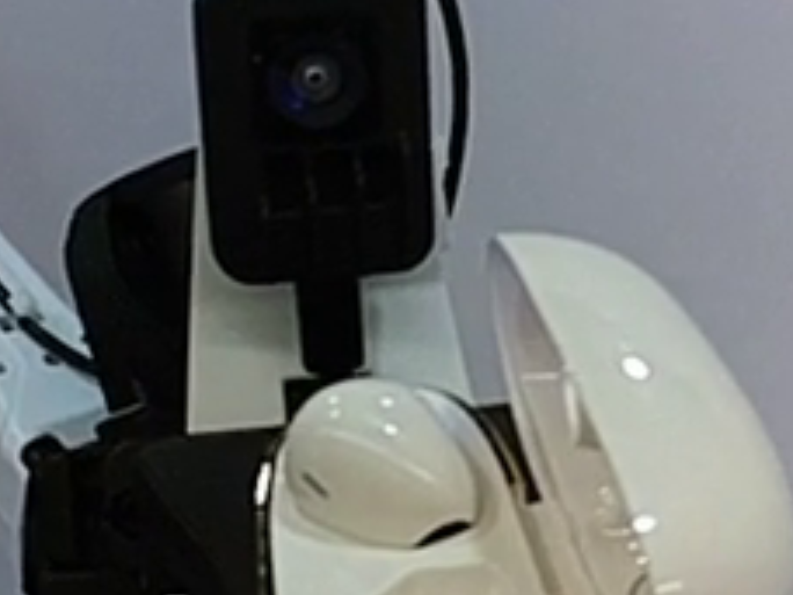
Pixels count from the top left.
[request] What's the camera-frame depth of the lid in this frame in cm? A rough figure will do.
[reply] about 8 cm
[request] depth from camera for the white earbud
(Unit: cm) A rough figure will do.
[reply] about 10 cm
